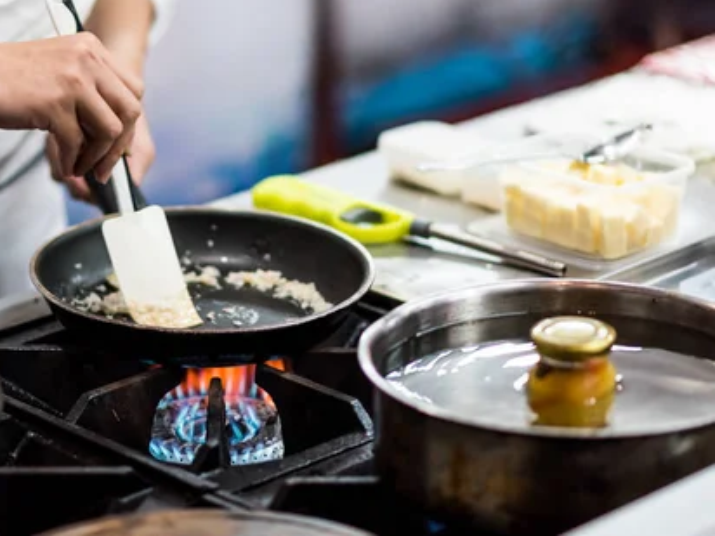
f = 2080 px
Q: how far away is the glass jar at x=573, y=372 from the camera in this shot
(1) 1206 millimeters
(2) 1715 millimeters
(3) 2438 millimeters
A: 1
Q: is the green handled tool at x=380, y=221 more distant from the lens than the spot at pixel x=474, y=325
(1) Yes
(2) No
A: 1
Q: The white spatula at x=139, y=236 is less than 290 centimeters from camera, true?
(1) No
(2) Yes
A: 2
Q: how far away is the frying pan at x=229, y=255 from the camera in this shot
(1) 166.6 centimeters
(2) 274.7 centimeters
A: 1
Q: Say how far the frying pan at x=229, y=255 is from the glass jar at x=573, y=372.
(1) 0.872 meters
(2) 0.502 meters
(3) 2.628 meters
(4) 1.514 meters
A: 2
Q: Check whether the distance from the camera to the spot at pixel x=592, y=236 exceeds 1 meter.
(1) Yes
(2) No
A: 1
